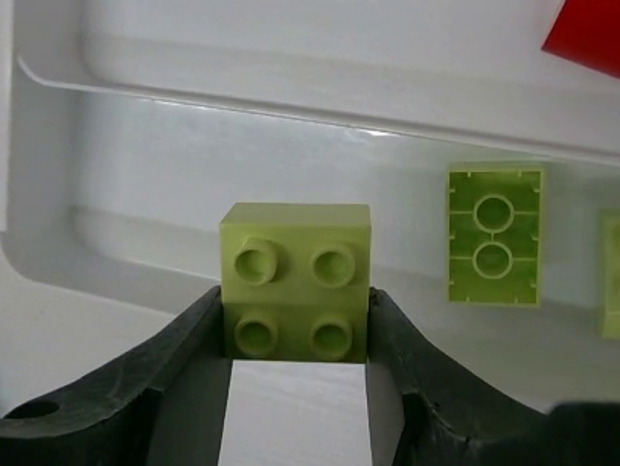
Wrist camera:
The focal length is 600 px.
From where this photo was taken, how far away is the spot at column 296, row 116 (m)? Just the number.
0.227
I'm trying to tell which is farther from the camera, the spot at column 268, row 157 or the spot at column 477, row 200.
spot at column 268, row 157
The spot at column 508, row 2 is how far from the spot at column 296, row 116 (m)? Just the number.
0.085
